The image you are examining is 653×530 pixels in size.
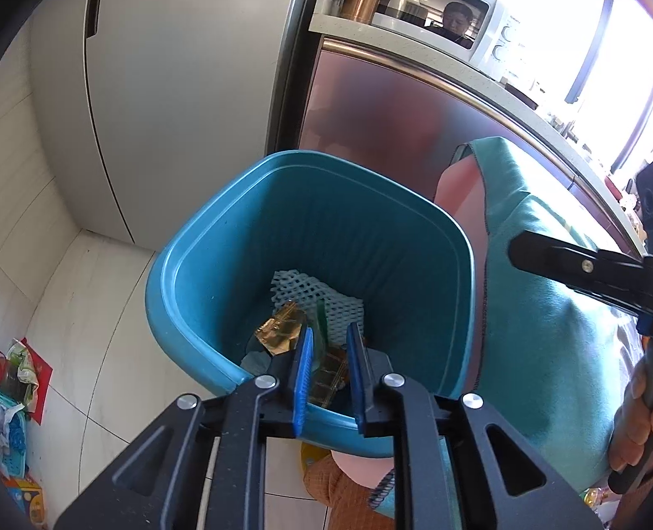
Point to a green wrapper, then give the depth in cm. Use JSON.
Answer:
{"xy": [319, 317], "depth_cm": 28.2}

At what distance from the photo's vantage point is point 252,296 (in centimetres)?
28.3

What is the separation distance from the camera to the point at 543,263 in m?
0.08

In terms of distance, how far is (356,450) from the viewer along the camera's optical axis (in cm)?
9.2

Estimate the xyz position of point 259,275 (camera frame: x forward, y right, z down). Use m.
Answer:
(0.275, -0.073, 0.011)

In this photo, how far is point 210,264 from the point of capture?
7.11 inches

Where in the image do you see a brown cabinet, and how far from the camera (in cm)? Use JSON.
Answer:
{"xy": [390, 121], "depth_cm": 47.1}

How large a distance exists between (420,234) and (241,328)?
216 mm

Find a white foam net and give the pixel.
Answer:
(314,295)

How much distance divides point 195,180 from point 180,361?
1.864 feet

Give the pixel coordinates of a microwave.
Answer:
[445, 24]

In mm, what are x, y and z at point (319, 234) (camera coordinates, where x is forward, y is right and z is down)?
(264, -7, -31)

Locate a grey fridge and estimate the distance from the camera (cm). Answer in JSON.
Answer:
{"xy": [159, 99], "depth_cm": 37.0}

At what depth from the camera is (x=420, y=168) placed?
0.55m

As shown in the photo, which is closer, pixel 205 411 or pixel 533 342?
pixel 205 411

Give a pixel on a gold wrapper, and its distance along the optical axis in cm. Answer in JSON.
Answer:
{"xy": [280, 329], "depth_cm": 27.6}

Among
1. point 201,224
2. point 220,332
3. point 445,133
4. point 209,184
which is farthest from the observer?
point 209,184

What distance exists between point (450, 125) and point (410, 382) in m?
0.55

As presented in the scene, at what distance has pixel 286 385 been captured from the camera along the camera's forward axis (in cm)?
7.9

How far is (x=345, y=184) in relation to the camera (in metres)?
0.22

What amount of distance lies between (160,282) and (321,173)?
16.2cm

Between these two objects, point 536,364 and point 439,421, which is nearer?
point 439,421

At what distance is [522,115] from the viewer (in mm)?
367
